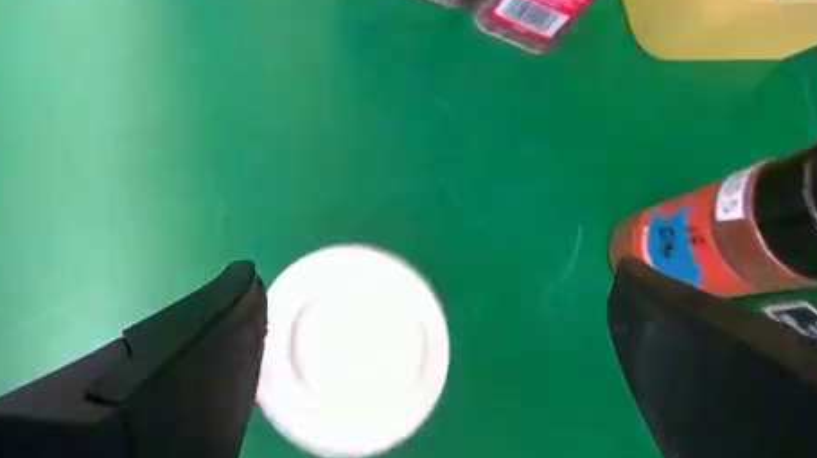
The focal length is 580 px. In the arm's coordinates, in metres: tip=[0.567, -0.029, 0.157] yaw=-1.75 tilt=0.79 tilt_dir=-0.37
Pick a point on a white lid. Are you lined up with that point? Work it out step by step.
White lid: at (354, 363)
Where the gripper would land if lowered vertically: (408, 317)
Error right in the picture ≈ -0.011 m
Error up in the picture ≈ -0.010 m
Picture right, in the arm's axes = (cos(yaw), sin(yaw)) = (cos(-1.75), sin(-1.75)) = (-0.178, -0.984)
Picture up, in the arm's axes = (-sin(yaw), cos(yaw)) = (0.984, -0.178)
Move = error right × picture right + error up × picture up = -0.011 × (-0.178, -0.984) + (-0.010) × (0.984, -0.178) = (-0.008, 0.013) m
Target = tip + move = (0.567, -0.029) + (-0.008, 0.013) = (0.559, -0.016) m
Distance to move = √((-0.008)² + 0.013²) = 0.015 m
Lined up (within 0.02 m)? 0.015 < 0.02, so yes
